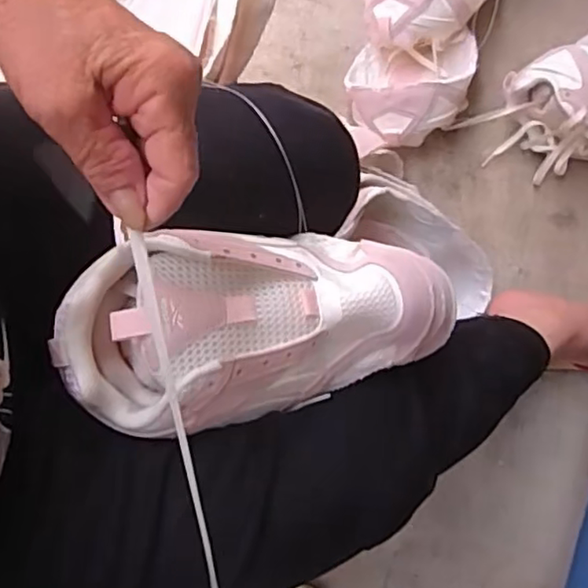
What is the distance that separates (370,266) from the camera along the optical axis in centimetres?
39.6

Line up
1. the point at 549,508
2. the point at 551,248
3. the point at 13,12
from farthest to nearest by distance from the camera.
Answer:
the point at 551,248
the point at 549,508
the point at 13,12

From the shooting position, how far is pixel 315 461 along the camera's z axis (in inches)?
14.62

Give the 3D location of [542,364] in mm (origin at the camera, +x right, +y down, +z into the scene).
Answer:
(245, 69, 616)

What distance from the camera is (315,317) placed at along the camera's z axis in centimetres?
37.0

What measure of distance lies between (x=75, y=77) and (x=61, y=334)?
0.164m

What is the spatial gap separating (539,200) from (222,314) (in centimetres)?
58.4

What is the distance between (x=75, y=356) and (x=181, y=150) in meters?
0.149

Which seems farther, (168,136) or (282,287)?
(282,287)

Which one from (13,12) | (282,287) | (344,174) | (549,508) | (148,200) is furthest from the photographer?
(549,508)

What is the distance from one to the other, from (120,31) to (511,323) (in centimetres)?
52.0

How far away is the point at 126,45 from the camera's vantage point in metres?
0.232

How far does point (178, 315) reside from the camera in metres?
0.344

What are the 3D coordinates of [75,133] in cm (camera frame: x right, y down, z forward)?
(-8.3, -6.1, 23.7)

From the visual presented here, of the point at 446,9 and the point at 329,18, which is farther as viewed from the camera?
the point at 329,18

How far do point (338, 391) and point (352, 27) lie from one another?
609 millimetres

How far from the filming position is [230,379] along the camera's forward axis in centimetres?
34.9

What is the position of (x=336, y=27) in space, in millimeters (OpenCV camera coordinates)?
(57, -363, 850)

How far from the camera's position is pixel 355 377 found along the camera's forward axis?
1.350ft

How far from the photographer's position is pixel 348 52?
2.777 ft

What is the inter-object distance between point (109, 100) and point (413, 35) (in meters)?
0.569

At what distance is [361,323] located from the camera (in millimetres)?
384

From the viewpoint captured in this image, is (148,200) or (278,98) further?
(278,98)
